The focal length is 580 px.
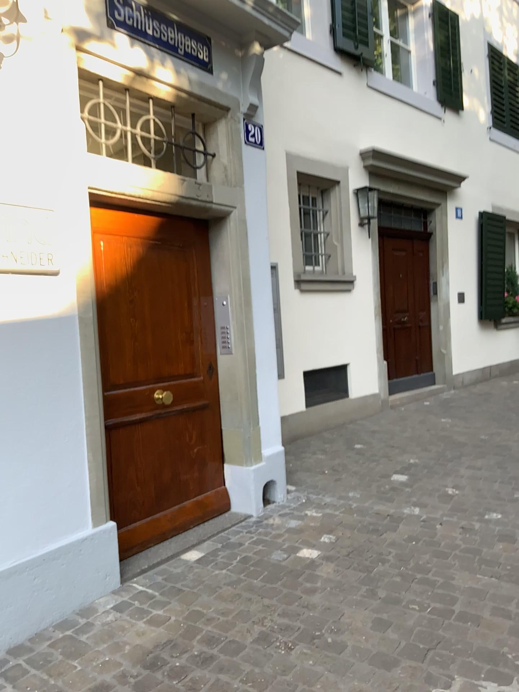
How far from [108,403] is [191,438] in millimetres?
639

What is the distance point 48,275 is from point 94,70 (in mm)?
1092

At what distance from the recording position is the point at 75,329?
8.42 feet

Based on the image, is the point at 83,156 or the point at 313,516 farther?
the point at 313,516

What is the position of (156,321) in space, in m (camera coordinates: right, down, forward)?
(-0.57, -0.09, 3.24)

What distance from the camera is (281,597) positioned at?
2439 millimetres

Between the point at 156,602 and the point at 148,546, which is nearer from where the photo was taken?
the point at 156,602

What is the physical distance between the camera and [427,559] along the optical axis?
8.82 feet

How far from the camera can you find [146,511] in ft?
10.2

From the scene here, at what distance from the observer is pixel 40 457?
2.40 metres

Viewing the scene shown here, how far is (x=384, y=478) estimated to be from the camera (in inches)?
150

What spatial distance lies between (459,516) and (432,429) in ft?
5.81

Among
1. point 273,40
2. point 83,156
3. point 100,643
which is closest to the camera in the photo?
point 100,643

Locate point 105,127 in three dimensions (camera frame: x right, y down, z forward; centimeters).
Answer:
(-96, -132, 361)

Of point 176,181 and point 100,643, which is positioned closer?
point 100,643

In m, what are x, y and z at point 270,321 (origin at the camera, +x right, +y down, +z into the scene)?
(0.08, -0.11, 3.83)

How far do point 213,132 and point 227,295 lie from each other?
988 mm

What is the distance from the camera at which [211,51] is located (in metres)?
3.36

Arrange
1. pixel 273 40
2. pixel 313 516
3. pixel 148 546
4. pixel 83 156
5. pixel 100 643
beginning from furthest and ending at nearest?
pixel 273 40 > pixel 313 516 > pixel 148 546 > pixel 83 156 > pixel 100 643

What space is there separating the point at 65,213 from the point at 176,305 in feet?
3.20

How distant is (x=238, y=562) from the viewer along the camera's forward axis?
278 cm

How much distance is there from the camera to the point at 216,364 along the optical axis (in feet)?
11.6

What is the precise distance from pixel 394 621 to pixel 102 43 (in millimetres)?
2815
